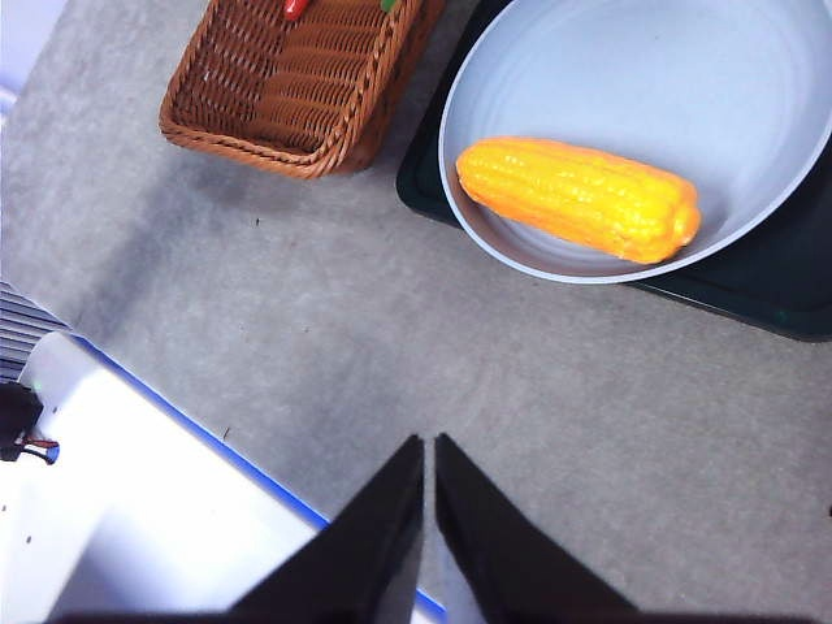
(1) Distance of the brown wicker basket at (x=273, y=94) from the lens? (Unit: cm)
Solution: 47.5 cm from the camera.
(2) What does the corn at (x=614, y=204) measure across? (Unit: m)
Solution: 0.045 m, roughly.
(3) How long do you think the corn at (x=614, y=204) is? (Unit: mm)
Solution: Roughly 131 mm.
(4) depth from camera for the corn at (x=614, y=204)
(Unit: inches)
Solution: It's 10.5 in away.
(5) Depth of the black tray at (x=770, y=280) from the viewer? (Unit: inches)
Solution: It's about 10.6 in away.
